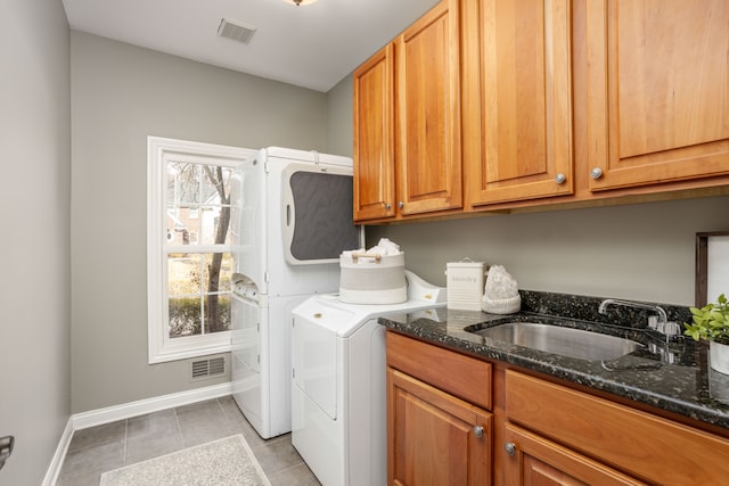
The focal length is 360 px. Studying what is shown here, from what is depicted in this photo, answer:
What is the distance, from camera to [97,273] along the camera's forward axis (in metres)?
2.56

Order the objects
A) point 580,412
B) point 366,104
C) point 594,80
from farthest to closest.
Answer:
point 366,104, point 594,80, point 580,412

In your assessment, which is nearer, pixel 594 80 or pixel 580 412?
pixel 580 412

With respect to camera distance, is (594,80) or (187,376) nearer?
(594,80)

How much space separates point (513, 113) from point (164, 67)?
8.79 feet

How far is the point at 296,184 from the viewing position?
2.34 m

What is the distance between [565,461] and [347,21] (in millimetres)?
2636

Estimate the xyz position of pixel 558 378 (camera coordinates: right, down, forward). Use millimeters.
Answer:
(526, 367, 981)

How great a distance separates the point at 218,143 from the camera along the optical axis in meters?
3.00

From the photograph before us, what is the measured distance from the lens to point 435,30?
175cm

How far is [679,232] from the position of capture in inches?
51.8

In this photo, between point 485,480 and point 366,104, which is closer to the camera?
point 485,480

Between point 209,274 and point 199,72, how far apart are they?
1.66m

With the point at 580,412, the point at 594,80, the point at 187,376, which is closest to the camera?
the point at 580,412

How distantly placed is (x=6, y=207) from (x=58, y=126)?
1.10 meters

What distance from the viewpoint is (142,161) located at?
107 inches

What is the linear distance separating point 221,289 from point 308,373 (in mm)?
1490

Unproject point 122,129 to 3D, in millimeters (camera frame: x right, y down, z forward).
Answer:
(-1766, -831, 2643)

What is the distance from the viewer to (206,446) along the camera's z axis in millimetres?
2248

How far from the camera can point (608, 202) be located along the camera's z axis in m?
1.35

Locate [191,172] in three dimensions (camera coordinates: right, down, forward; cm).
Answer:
(-142, -58, 299)

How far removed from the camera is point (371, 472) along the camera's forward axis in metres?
1.70

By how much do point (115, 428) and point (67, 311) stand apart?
0.87 meters
